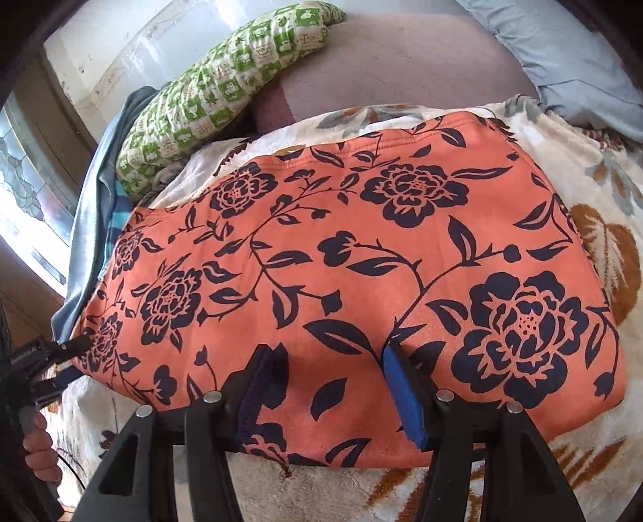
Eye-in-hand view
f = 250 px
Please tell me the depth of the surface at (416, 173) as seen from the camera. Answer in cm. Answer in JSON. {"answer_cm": 17}
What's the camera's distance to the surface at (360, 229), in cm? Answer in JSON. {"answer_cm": 16}
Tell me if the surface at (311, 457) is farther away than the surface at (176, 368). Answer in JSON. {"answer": false}
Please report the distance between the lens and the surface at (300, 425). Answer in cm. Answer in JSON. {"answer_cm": 10}
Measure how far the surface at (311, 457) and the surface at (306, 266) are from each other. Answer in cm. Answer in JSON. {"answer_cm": 11}
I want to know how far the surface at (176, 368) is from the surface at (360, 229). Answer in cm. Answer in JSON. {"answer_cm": 15}
